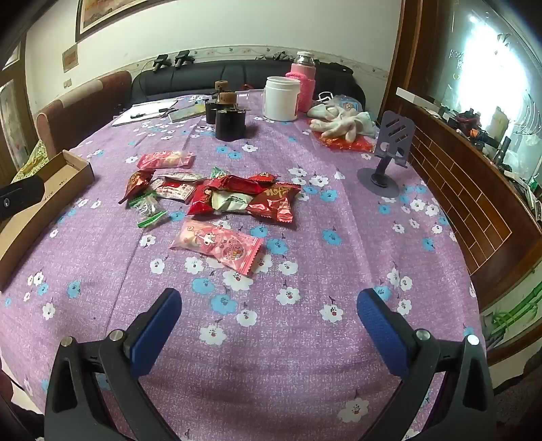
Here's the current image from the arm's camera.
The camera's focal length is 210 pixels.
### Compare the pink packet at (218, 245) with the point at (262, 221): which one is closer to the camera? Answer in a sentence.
Comparing how far the pink packet at (218, 245) and the point at (262, 221) are from the camera, the nearer is the pink packet at (218, 245).

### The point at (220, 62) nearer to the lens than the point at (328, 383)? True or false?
False.

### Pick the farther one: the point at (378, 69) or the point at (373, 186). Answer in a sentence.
Ranking the point at (378, 69) and the point at (373, 186) by depth, the farther comes out as the point at (378, 69).

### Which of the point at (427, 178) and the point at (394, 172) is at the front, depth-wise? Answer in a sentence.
Between the point at (427, 178) and the point at (394, 172), the lens is nearest to the point at (394, 172).

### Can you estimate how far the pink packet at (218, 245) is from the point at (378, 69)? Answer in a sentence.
The distance from the point at (378, 69) to the pink packet at (218, 245) is 195.9 centimeters.

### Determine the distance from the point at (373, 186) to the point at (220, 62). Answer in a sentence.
From the point at (373, 186) to the point at (220, 62) it is 154.9 centimeters.

